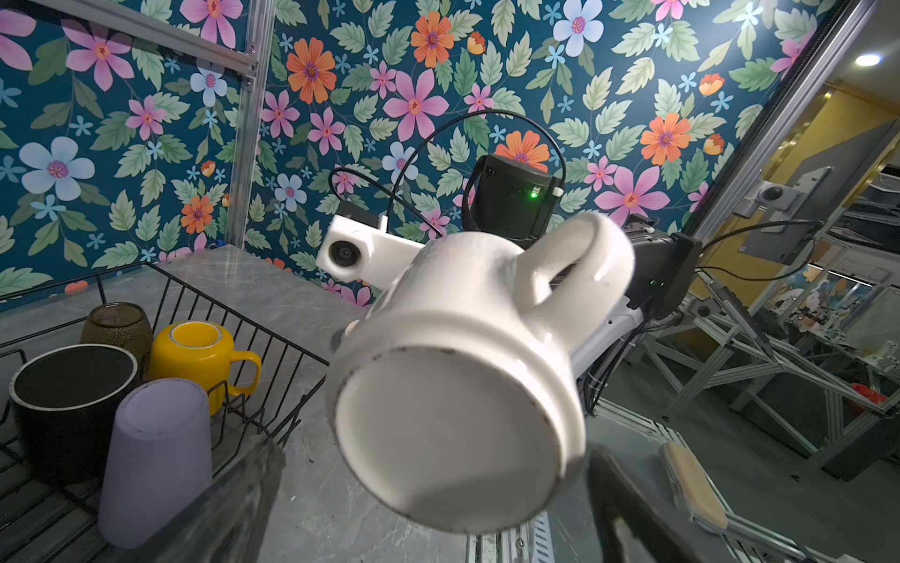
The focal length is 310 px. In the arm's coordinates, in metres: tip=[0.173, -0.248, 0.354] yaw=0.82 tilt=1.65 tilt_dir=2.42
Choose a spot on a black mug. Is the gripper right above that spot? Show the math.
Black mug: pixel (70, 388)
Where the gripper would land: (429, 467)
Gap right in the image ≈ -0.270 m
Gap up in the image ≈ 0.165 m
Image right, in the arm's axes = (cos(yaw), sin(yaw)) = (cos(0.82), sin(0.82)) = (0.682, 0.731)
Image up, in the arm's axes = (-sin(yaw), cos(yaw)) = (-0.731, 0.682)
Move = gap right * image right + gap up * image up = -0.270 * (0.682, 0.731) + 0.165 * (-0.731, 0.682) = (-0.305, -0.085) m
New position = tip + move = (0.173, -0.248) + (-0.305, -0.085) = (-0.132, -0.333) m
Length of the move = sqrt((-0.305)^2 + (-0.085)^2) = 0.317 m
Lined up (within 0.02 m)? 0.317 >= 0.02, so no
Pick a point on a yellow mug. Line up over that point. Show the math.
Yellow mug: pixel (192, 353)
Where the gripper would land: (429, 467)
Gap right in the image ≈ -0.215 m
Gap up in the image ≈ 0.240 m
Image right, in the arm's axes = (cos(yaw), sin(yaw)) = (cos(0.82), sin(0.82)) = (0.682, 0.731)
Image up, in the arm's axes = (-sin(yaw), cos(yaw)) = (-0.731, 0.682)
Move = gap right * image right + gap up * image up = -0.215 * (0.682, 0.731) + 0.240 * (-0.731, 0.682) = (-0.322, 0.007) m
New position = tip + move = (0.173, -0.248) + (-0.322, 0.007) = (-0.149, -0.241) m
Length of the move = sqrt((-0.322)^2 + 0.007^2) = 0.322 m
Already lined up (within 0.02 m)? 0.322 >= 0.02, so no
